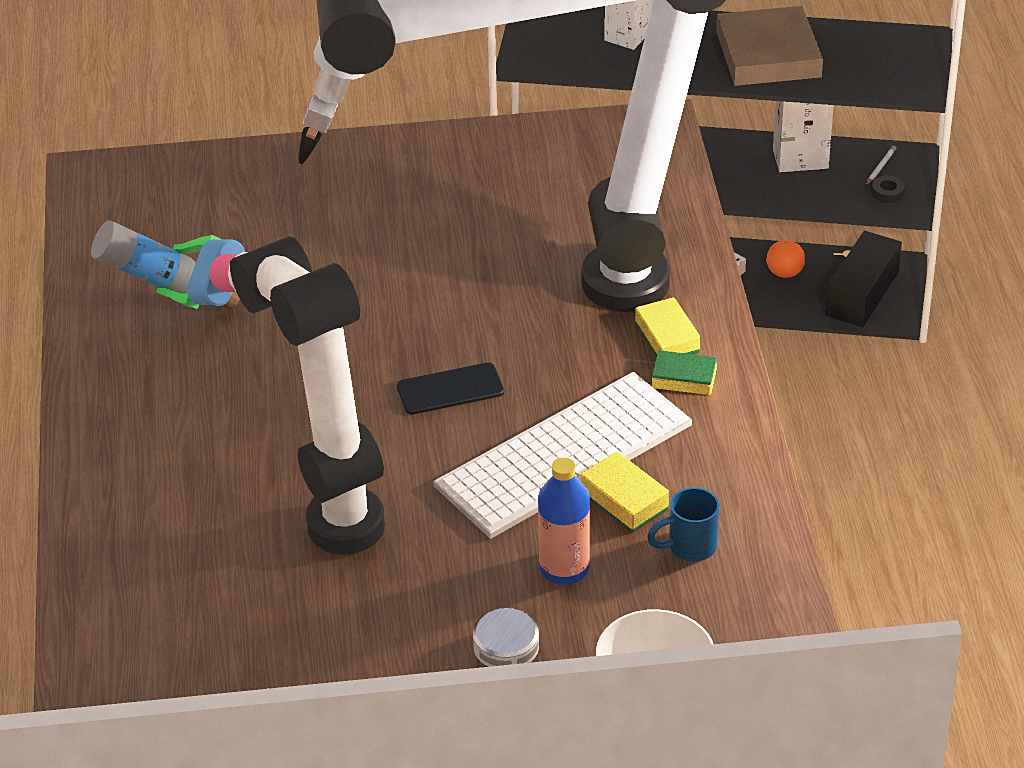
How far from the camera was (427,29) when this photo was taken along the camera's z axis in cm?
359.0

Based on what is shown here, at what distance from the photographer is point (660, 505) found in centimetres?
361.5

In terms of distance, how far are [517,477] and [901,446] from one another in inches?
60.31

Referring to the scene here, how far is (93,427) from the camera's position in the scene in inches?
148.78

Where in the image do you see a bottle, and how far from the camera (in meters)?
(564,525), 3.461 meters

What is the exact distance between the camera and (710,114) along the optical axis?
227.95 inches

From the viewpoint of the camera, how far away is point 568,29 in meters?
5.06

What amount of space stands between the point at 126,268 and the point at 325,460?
542mm

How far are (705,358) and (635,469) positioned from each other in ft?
0.85

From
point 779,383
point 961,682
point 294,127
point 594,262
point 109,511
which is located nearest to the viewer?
point 109,511

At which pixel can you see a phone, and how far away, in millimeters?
[450,388], 3813 millimeters

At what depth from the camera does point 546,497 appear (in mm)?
3454

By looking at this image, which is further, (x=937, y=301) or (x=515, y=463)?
(x=937, y=301)

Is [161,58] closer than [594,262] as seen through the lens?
No

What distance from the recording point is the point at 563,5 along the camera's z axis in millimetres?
3590

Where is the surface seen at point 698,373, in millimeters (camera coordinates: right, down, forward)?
(266, -15, 3799)

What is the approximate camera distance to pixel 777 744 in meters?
2.91

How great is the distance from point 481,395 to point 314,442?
0.38m

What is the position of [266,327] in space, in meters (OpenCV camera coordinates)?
(-0.363, -0.084, 3.931)
